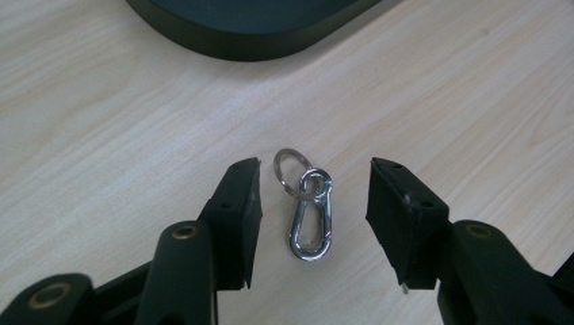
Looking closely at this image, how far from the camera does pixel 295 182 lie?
16.3 centimetres

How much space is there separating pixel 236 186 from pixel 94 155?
0.327ft

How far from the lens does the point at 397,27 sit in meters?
0.187

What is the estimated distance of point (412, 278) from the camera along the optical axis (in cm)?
7.8

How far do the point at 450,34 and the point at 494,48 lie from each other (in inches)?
1.40

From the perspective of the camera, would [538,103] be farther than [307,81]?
Yes

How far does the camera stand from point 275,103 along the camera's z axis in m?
0.165

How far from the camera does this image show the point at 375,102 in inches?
6.99

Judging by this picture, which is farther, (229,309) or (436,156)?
(436,156)

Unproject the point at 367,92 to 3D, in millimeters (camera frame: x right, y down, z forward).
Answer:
(48, -42, 177)

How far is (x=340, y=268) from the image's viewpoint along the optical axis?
16.2 cm

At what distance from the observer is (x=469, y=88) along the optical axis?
193 mm

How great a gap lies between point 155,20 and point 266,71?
0.061 metres

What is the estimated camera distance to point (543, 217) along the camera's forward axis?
0.630 ft

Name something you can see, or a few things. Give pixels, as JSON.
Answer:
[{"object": "key ring", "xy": [310, 224]}]

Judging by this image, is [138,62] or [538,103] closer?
[138,62]

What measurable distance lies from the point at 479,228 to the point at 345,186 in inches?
3.90

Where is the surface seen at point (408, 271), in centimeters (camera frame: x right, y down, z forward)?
(3.2, 2.9, 7.7)
